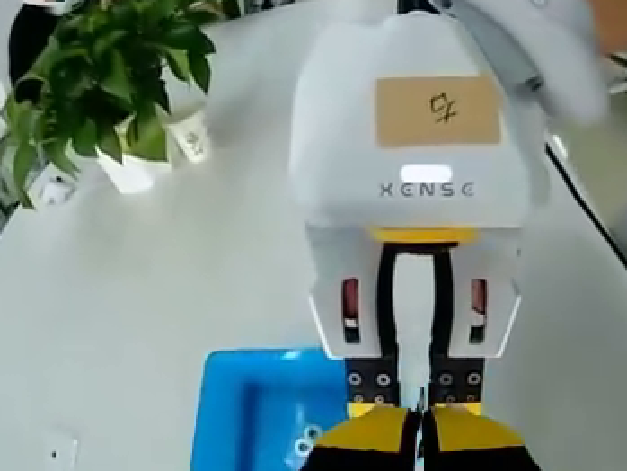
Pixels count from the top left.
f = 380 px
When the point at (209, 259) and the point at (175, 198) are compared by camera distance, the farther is the point at (175, 198).
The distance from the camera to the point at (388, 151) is 2.9 in.
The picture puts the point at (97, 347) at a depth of 15.1 in.
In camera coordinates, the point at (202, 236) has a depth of 18.1 in.
